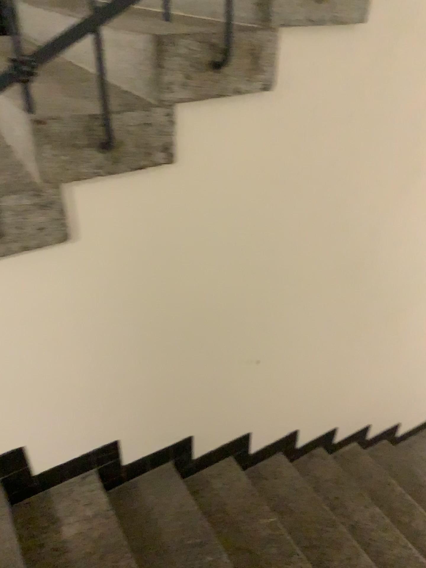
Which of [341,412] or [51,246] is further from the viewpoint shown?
[341,412]

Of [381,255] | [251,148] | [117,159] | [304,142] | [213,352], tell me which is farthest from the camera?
[381,255]

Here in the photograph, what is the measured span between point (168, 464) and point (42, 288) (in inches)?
40.7

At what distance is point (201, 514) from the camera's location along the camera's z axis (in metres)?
1.84

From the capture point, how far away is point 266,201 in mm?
1501

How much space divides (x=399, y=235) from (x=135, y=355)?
121 cm

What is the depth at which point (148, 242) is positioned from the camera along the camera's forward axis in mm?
1344

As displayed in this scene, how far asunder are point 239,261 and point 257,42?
0.66 meters

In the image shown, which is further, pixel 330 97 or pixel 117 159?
pixel 330 97

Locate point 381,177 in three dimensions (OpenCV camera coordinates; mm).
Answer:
(616, -365, 1709)

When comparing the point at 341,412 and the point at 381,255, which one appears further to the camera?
the point at 341,412

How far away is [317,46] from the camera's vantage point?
4.35 feet

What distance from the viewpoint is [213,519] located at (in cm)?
185

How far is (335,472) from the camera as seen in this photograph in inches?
96.3

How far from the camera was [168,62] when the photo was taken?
3.71ft

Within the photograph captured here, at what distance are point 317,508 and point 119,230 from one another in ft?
5.43

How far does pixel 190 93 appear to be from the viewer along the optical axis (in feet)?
3.79

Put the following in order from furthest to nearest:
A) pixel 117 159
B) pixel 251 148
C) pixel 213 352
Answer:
pixel 213 352, pixel 251 148, pixel 117 159

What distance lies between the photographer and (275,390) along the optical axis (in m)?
2.07

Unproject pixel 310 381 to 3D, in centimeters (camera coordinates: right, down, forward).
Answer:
(46, 48, 219)

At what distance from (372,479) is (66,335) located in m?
2.03

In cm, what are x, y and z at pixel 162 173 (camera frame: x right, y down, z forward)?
(-13, -28, 126)

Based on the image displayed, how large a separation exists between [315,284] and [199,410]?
681 millimetres
